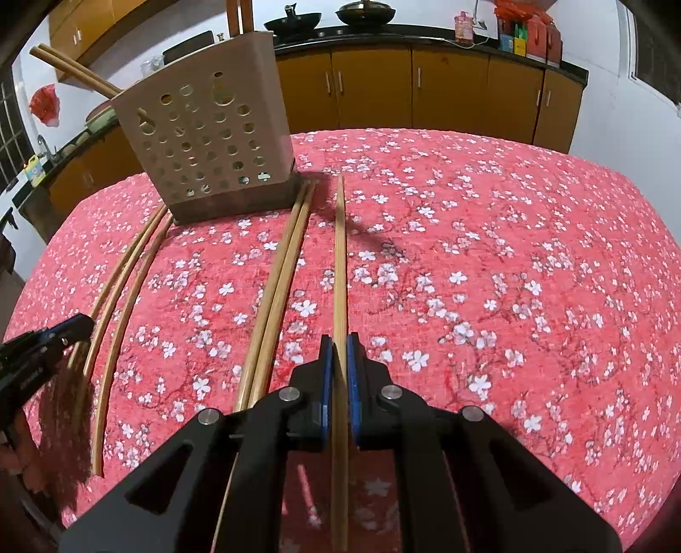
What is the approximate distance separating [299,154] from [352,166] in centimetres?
7.2

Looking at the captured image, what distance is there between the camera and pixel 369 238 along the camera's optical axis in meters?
0.174

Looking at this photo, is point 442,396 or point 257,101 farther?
point 257,101

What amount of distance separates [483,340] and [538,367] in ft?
0.123

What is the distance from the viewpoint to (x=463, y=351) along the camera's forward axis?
0.388ft

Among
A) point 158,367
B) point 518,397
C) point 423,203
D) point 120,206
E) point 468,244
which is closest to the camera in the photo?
point 518,397

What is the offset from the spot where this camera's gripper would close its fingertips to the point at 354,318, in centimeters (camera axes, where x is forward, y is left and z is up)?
(0.8, -0.7, 1.4)

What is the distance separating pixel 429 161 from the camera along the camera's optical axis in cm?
23.7

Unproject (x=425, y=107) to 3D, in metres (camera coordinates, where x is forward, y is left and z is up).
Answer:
(1.065, -0.427, 0.841)

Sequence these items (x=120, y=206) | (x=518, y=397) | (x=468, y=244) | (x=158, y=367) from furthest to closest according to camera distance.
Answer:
(x=120, y=206) → (x=468, y=244) → (x=158, y=367) → (x=518, y=397)

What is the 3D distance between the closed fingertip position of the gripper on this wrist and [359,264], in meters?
0.055

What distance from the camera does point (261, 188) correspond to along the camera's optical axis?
194mm

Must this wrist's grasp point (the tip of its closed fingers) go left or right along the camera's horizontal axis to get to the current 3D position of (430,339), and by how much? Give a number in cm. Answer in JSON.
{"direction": "right", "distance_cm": 4.5}

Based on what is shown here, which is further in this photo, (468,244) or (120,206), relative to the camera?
(120,206)

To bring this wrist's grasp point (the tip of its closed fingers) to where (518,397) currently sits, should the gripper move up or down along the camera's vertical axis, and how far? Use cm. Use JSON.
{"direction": "down", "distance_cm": 2.4}

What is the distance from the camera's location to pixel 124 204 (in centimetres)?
27.7

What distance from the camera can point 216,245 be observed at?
18.6cm

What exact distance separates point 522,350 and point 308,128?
53.26 inches

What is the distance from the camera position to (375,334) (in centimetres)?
13.0

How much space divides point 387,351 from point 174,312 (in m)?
0.137

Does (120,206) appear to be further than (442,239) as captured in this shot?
Yes

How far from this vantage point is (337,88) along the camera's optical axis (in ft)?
3.307

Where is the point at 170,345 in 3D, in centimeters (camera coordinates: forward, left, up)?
(13.6, 10.6, -4.3)

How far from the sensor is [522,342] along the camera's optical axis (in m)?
0.115

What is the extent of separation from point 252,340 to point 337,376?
0.050 metres

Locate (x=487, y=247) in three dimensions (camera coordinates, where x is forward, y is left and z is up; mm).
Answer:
(159, -101, 19)

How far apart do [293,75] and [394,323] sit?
1276 millimetres
